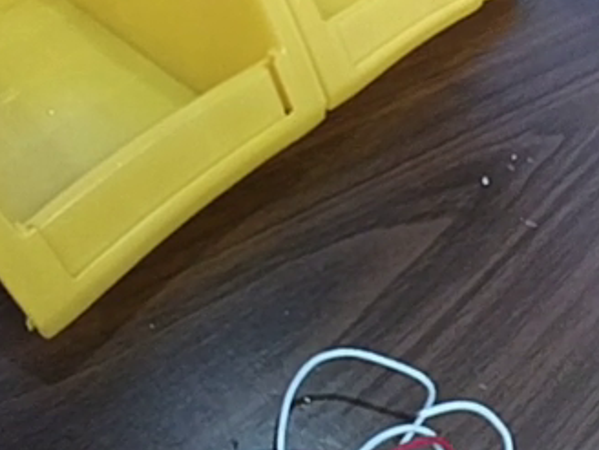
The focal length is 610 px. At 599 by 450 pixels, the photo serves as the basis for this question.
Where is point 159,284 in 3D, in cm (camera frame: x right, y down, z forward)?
(-4.5, 1.9, 19.5)

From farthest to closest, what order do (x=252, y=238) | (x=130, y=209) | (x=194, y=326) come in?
(x=252, y=238)
(x=194, y=326)
(x=130, y=209)

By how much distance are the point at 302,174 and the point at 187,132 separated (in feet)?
0.209

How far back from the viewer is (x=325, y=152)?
0.237 m

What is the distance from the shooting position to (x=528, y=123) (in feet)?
0.863

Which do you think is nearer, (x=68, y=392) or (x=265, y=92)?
(x=68, y=392)

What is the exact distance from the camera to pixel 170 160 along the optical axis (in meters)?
0.173

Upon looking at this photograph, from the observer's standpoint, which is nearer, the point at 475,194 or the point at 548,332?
the point at 548,332

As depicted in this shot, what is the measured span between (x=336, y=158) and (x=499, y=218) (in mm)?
67

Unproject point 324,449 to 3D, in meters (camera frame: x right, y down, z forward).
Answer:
(0.007, 0.064, 0.169)

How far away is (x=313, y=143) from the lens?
9.41 inches

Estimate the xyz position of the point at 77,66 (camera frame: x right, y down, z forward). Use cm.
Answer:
(-9.5, -6.6, 24.5)

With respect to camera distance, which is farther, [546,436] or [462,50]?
[462,50]

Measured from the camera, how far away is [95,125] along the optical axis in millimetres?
227

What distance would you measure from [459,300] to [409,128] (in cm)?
8.1

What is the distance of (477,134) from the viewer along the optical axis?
0.833 feet

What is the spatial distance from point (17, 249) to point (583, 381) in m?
0.179

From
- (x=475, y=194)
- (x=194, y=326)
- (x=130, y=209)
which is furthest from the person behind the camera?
(x=475, y=194)

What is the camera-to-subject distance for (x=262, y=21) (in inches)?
7.44

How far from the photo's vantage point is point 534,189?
0.785ft

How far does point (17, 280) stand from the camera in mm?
142

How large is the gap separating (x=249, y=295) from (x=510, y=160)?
0.415 ft

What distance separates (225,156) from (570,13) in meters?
0.259
